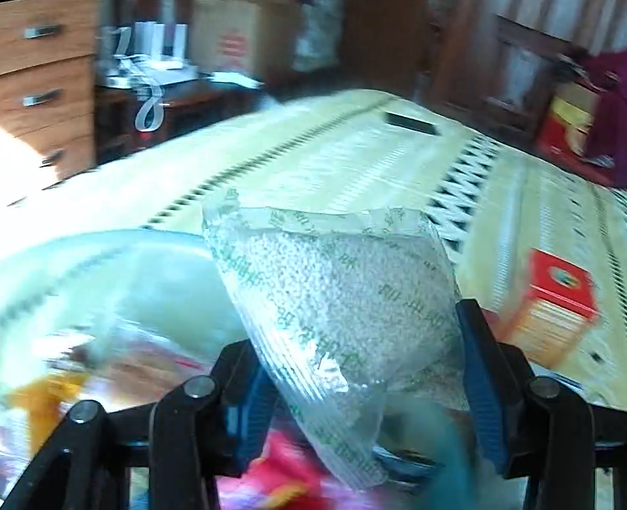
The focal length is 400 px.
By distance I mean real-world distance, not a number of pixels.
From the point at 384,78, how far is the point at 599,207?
6.074 feet

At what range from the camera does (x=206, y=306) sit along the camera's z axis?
30.8 cm

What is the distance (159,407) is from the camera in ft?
0.244

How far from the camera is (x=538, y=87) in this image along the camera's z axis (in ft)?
5.314

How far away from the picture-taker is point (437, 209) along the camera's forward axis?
68.1cm

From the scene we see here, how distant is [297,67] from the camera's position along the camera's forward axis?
5.926 ft

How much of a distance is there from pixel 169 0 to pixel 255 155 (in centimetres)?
118.9

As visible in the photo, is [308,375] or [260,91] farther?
[260,91]

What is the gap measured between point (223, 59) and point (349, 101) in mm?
684

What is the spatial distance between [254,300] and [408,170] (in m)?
0.746

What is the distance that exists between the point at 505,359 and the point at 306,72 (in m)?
2.048

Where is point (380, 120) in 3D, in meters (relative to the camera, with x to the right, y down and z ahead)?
(0.173, -0.352, 0.999)

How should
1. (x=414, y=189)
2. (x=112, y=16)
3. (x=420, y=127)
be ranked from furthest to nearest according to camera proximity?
(x=112, y=16) > (x=420, y=127) > (x=414, y=189)

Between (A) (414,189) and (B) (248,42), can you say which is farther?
(B) (248,42)

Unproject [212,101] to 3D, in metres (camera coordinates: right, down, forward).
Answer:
(-0.391, -0.559, 1.387)

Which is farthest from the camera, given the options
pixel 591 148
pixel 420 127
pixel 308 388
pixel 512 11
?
pixel 512 11

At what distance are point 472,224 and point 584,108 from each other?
1192 mm

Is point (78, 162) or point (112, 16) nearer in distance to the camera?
point (78, 162)

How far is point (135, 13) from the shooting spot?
1.232 metres

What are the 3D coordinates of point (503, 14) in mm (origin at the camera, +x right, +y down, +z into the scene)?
(940, -1215, 1592)

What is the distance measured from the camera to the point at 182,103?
124.3cm

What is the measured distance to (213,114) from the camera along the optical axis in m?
1.425

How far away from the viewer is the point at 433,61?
1926 mm
